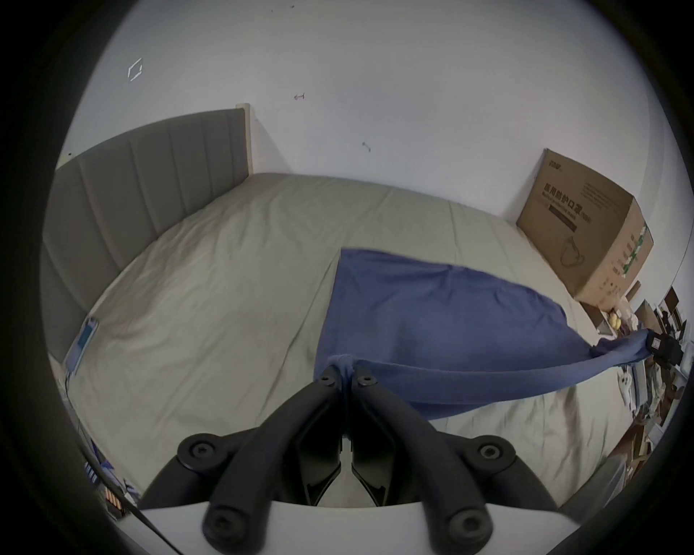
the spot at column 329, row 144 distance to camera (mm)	828
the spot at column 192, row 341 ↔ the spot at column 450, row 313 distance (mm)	452
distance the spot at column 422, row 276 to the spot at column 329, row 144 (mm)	786
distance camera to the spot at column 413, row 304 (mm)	356
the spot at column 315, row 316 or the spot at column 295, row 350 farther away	spot at column 315, row 316
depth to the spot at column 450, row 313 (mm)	349
